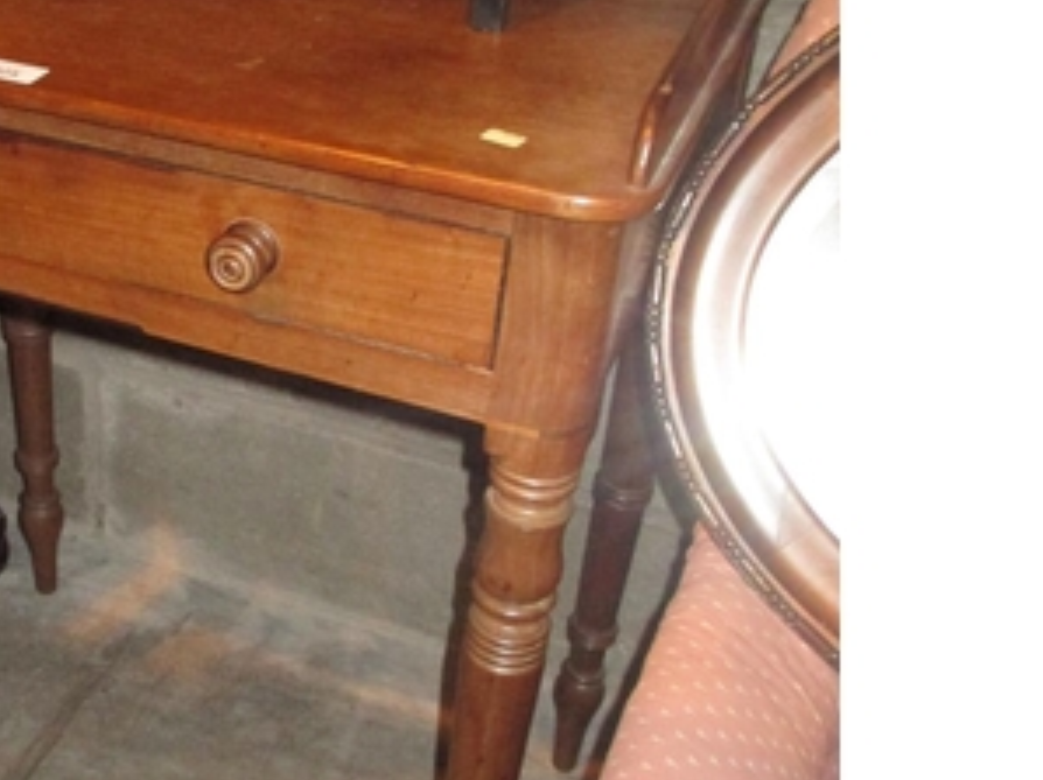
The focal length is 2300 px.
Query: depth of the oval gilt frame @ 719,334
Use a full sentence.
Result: The image puts the oval gilt frame @ 719,334 at a depth of 132 centimeters.
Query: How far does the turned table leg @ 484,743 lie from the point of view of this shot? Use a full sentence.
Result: The turned table leg @ 484,743 appears at a camera distance of 151 centimeters.
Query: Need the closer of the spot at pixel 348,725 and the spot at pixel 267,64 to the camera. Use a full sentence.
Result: Of the spot at pixel 348,725 and the spot at pixel 267,64, the camera is closer to the spot at pixel 267,64.
